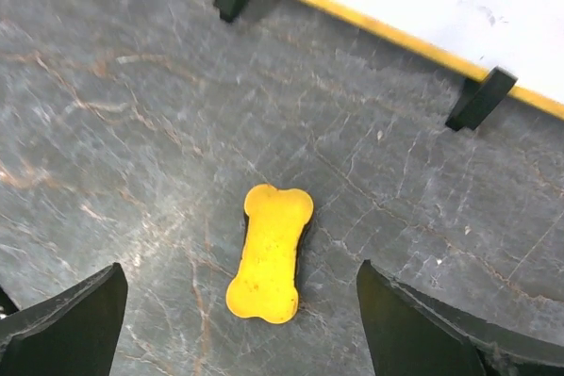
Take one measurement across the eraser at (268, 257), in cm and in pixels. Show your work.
Physical size ~ 6.9 cm
Edges: (259, 317), (279, 189)
Size in the image = sqrt((279 - 259)**2 + (317 - 189)**2) = 130 px
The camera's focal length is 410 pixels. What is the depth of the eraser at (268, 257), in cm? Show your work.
Depth = focal length * physical size / size in the image = 410 * 6.9 / 130 = 21.8 cm
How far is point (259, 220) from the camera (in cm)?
21.7
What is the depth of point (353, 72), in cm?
24.6
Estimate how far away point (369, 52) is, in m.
0.25
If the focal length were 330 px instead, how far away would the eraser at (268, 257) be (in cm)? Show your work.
Depth = focal length * physical size / size in the image = 330 * 6.9 / 130 = 17.5 cm
